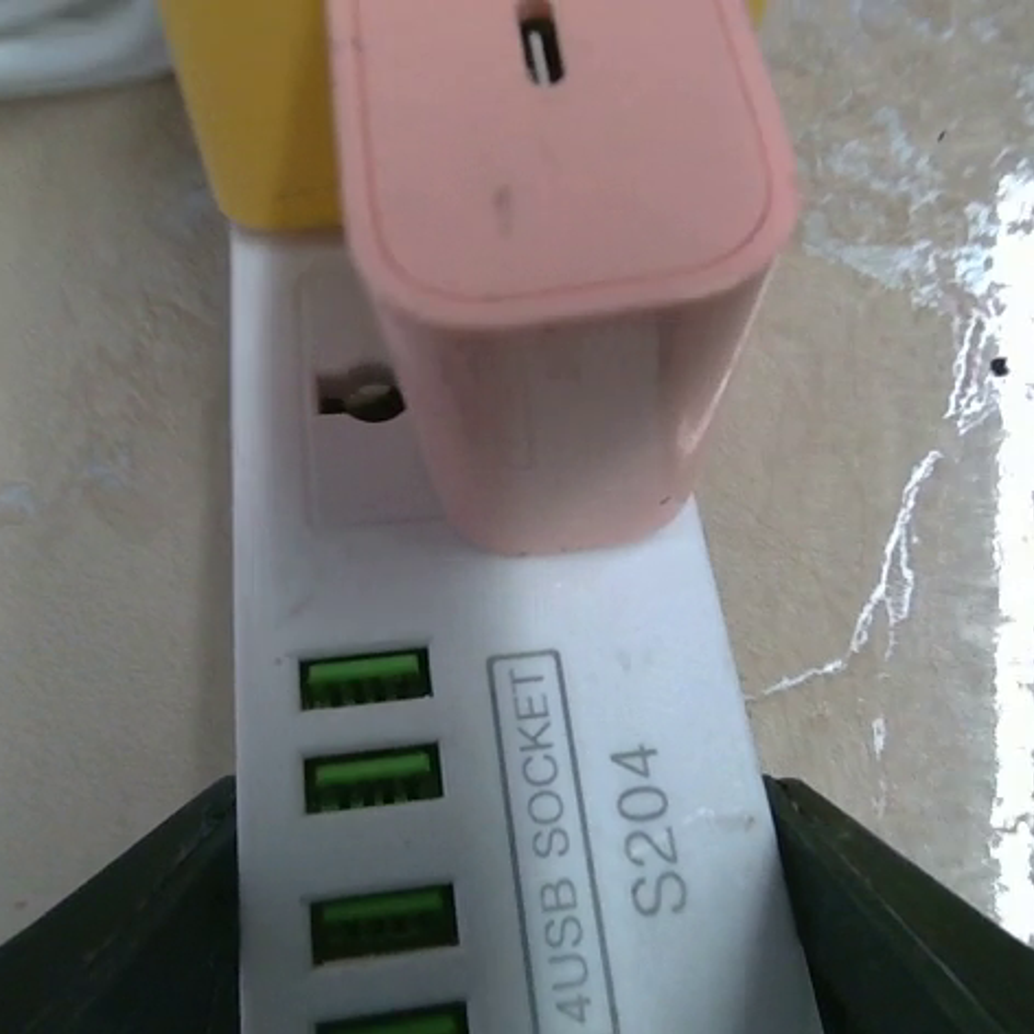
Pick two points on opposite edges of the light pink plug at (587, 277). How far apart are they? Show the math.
Physical span ≈ 2.3 cm
Endpoints: (362, 277), (765, 277)
Span in pixels = 765 − 362 = 403 px
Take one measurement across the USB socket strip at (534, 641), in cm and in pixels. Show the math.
Physical span ≈ 4.9 cm
Endpoints: (237, 646), (726, 638)
Span in pixels = √((726 − 237)² + (646 − 638)²) = 489 px
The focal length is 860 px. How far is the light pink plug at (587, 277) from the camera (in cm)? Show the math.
Distance = focal length × physical span ÷ span in pixels = 860 × 2.3 ÷ 403 = 4.9 cm
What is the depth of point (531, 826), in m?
0.078
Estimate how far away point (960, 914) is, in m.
0.062
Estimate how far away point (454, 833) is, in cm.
7.7
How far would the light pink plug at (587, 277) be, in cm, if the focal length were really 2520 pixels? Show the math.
Distance = focal length × physical span ÷ span in pixels = 2520 × 2.3 ÷ 403 = 14.4 cm
